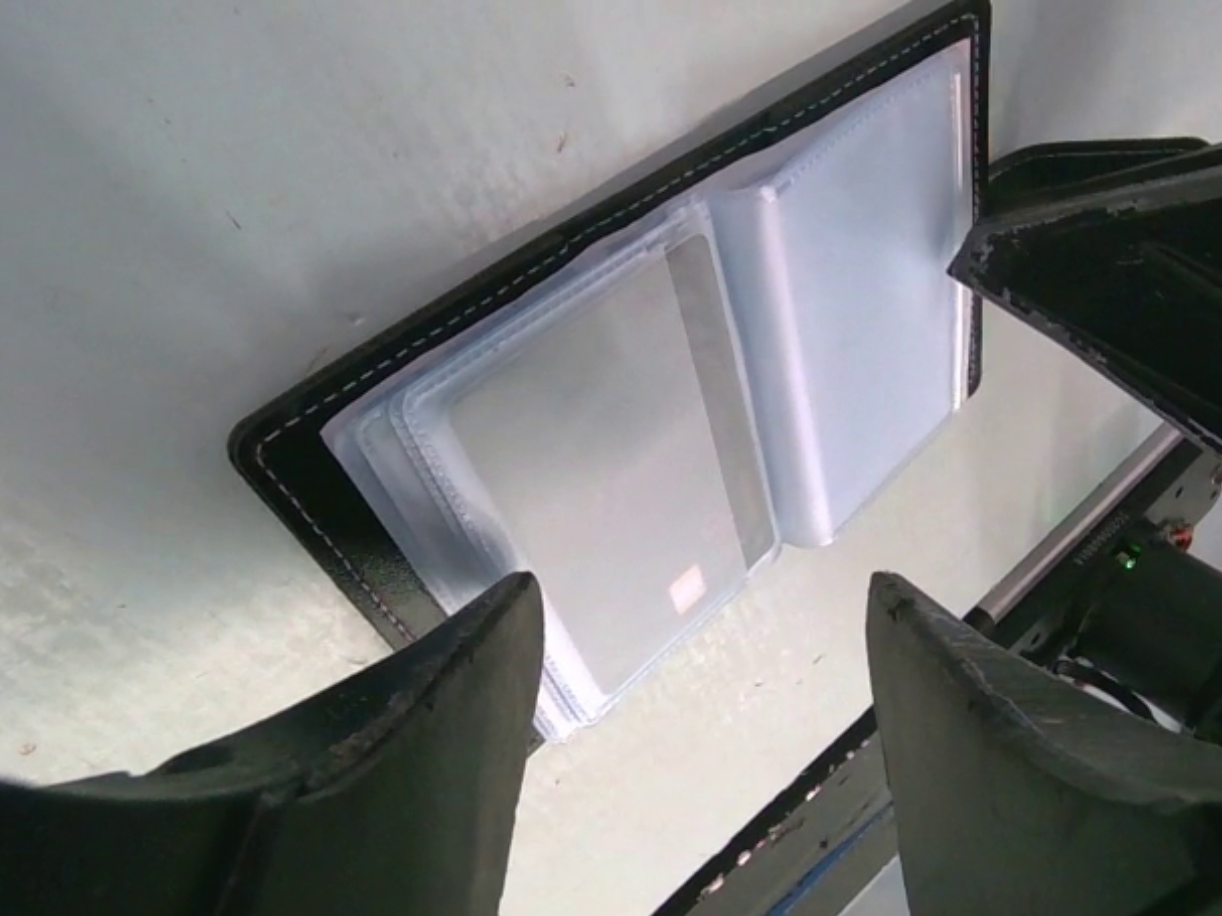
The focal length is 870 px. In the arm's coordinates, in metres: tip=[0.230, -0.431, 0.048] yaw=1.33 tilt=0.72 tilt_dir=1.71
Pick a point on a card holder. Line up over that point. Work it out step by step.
Card holder: at (645, 411)
Going straight down, the gripper lands at: (626, 526)
Error right in the picture ≈ 0.008 m
Error up in the picture ≈ 0.022 m
Picture right, in the arm's axes = (cos(yaw), sin(yaw)) = (cos(1.33), sin(1.33)) = (0.238, 0.971)
Picture up, in the arm's axes = (-sin(yaw), cos(yaw)) = (-0.971, 0.238)
Move = error right × picture right + error up × picture up = 0.008 × (0.238, 0.971) + 0.022 × (-0.971, 0.238) = (-0.019, 0.013) m
Target = tip + move = (0.230, -0.431) + (-0.019, 0.013) = (0.211, -0.418) m
Length of the move = √((-0.019)² + 0.013²) = 0.023 m
Lined up already (within 0.02 m)? 0.023 ≥ 0.02, so no
